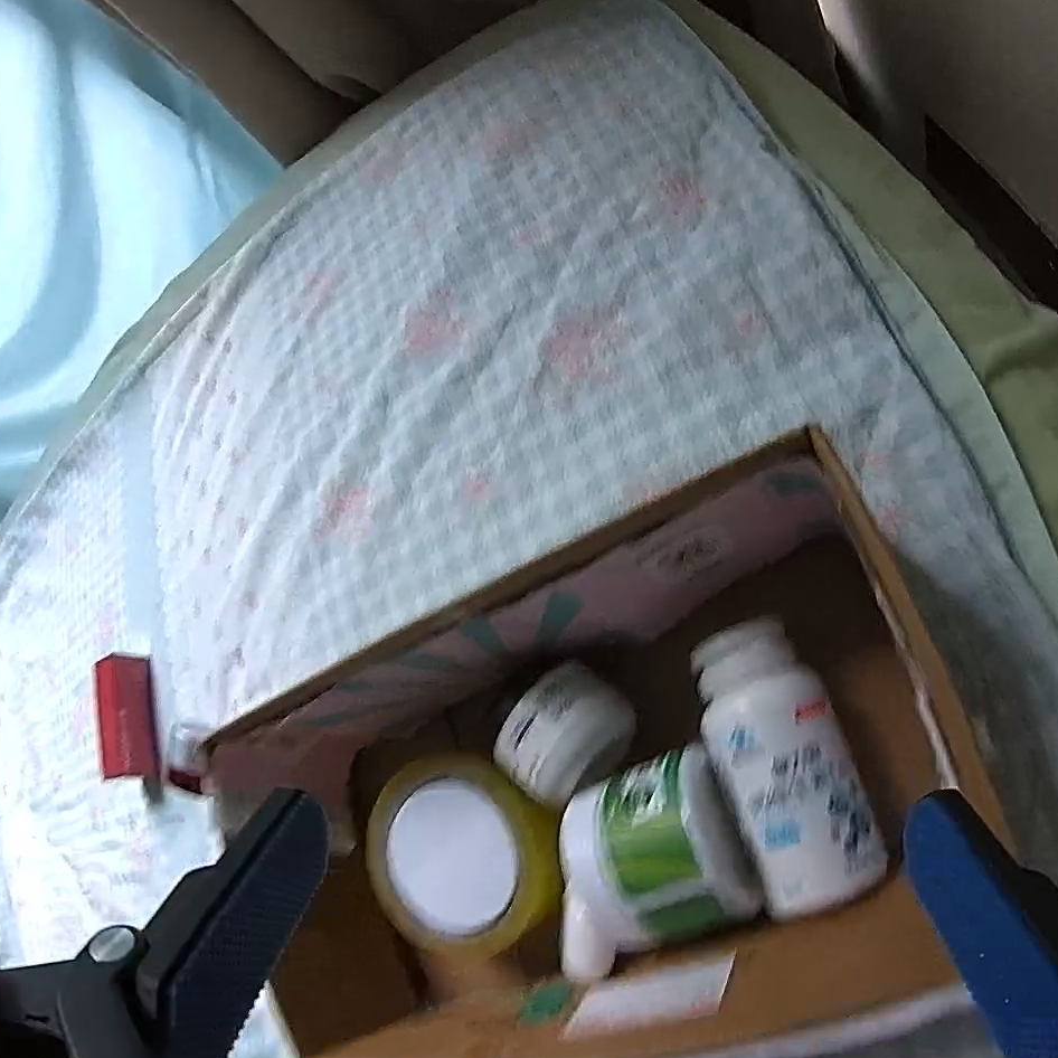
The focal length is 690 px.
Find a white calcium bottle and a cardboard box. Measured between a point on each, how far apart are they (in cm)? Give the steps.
White calcium bottle: pixel (780, 754), depth ≈ 22.9 cm
Cardboard box: pixel (774, 531), depth ≈ 24.9 cm
Offset in the image plane ≈ 7.9 cm
Depth offset = 24.9 - 22.9 = 2.0 cm
Total distance = √(offset in the image plane² + depth offset²) = √(7.9² + 2.0²) = 8.1 cm
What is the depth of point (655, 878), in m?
0.224
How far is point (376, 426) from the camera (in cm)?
39.7
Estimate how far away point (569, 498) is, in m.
0.335
